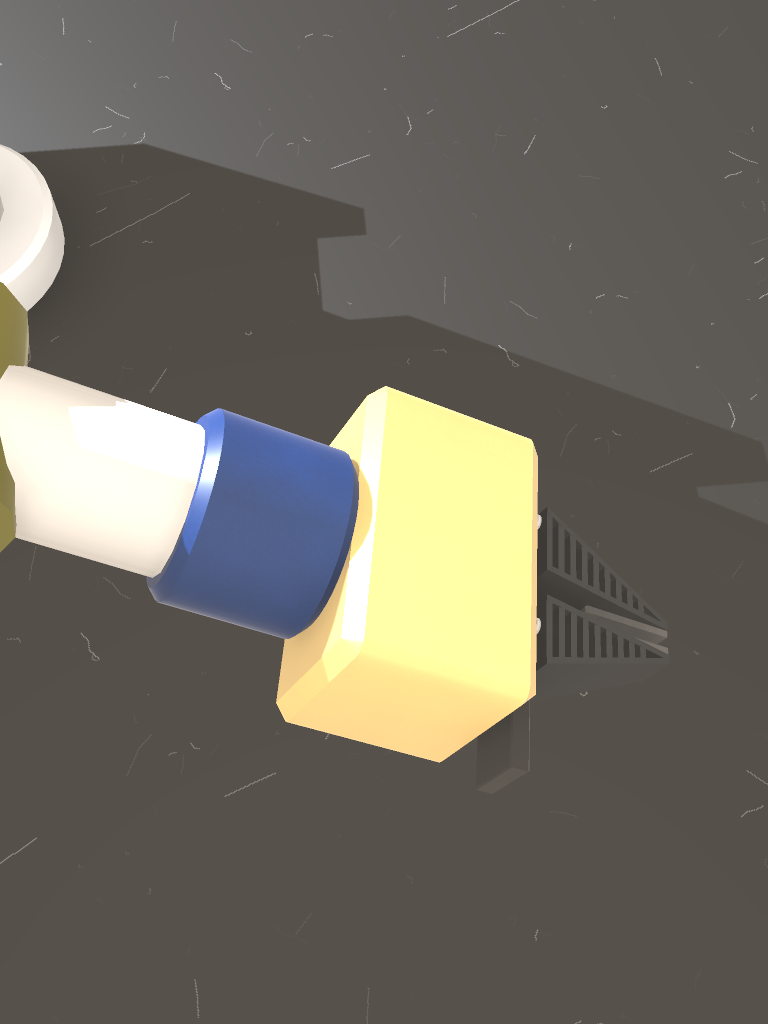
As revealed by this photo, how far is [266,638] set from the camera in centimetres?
59.2

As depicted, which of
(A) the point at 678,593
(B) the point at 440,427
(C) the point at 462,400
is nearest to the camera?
(B) the point at 440,427

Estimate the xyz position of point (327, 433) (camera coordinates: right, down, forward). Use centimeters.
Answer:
(-2.9, -4.0, 64.5)

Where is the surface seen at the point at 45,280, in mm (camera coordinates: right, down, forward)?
(-184, -126, 680)

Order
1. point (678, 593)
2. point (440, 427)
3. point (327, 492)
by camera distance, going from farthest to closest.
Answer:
point (678, 593) → point (440, 427) → point (327, 492)

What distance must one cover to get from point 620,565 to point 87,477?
35.7 cm

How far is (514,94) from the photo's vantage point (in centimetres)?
75.7

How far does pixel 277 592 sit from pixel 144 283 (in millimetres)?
413

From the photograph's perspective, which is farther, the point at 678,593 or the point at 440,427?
the point at 678,593

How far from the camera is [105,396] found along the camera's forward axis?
0.320 m

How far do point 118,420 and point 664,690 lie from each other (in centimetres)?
34.5

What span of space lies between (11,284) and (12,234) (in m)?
0.029

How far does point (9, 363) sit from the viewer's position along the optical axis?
0.311 metres

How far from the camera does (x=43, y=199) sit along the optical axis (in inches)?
26.62

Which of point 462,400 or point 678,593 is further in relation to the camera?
point 462,400

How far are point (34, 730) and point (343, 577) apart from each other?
0.994ft

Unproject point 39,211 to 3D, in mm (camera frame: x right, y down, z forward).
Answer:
(-185, -161, 672)

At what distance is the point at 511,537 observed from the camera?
1.127ft

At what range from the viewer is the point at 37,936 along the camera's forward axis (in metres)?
0.529

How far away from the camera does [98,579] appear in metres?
0.607

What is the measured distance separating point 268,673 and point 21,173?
31.4 centimetres

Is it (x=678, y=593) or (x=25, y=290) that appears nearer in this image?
(x=678, y=593)

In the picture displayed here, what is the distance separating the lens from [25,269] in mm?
659
